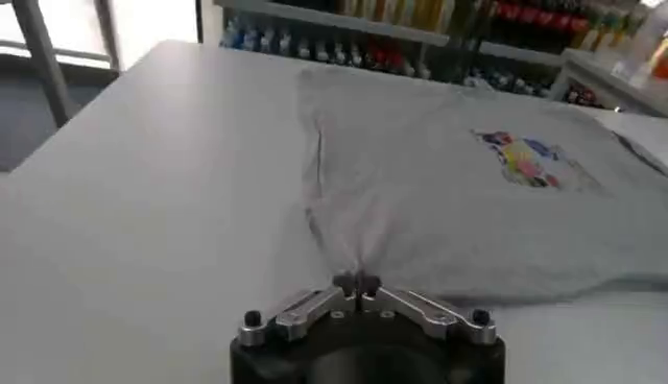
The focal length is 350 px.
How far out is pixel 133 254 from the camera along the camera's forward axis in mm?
256

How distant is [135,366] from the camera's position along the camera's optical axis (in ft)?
0.649

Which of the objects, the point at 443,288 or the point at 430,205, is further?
the point at 430,205

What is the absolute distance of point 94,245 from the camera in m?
0.255

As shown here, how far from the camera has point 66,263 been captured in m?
0.240

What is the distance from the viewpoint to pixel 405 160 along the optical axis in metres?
0.418

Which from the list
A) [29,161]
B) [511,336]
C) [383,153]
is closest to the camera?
[511,336]

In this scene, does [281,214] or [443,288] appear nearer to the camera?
[443,288]

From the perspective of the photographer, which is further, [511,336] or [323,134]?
[323,134]

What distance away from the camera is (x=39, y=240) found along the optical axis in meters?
0.251

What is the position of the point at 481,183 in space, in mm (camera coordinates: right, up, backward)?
(174, 16, -407)

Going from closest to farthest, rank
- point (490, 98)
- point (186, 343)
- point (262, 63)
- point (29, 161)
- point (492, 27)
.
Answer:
point (186, 343) < point (29, 161) < point (262, 63) < point (490, 98) < point (492, 27)

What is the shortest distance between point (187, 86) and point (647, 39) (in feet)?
4.235

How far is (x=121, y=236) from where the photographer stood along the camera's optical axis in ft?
0.873

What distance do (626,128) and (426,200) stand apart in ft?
1.941

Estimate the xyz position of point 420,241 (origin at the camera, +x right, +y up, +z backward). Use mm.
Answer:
(75, -40, -305)

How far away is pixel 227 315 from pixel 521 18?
1.545 m

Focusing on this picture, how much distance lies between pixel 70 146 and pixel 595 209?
582 millimetres

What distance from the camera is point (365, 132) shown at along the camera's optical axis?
18.03 inches

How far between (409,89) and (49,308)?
56.7 centimetres

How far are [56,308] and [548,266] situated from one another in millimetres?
375

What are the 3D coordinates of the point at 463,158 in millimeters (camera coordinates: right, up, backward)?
(169, 50, -450)

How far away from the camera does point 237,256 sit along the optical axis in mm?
272
